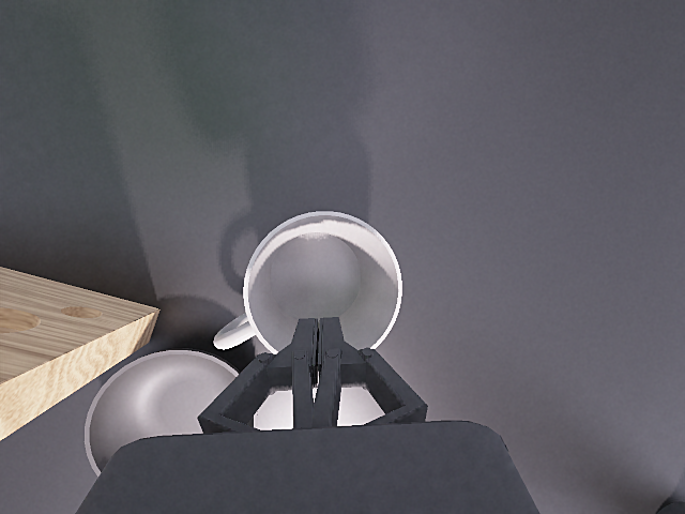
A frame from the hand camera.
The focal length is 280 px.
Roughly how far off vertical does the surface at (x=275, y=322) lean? 6°.
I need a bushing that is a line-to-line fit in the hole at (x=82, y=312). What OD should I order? 2.0 centimeters.
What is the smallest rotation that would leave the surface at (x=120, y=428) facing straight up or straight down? 47°.
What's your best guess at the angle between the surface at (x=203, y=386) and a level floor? 0°.
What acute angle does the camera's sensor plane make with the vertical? 80°.
